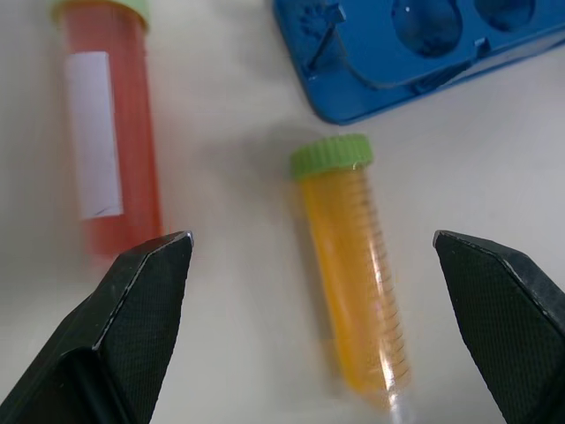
Say which is nearer to the lens: point x=242, y=64 or point x=177, y=325.
[A] point x=177, y=325
[B] point x=242, y=64

A

Between point x=318, y=217 and point x=177, y=325, how far is it?
[A] 4.2 cm
[B] 7.6 cm

B

what is distance of point x=382, y=255 to the camera
[A] 35.1 cm
[B] 16.4 cm
[C] 75.0 cm

B

what depth is point x=267, y=97 at
[A] 16.0 cm
[B] 33.5 cm
[C] 70.2 cm

A

Estimate the camera's range to point x=318, y=217.
[A] 27.4 cm
[B] 14.4 cm
[C] 52.2 cm
[D] 7.6 cm

B

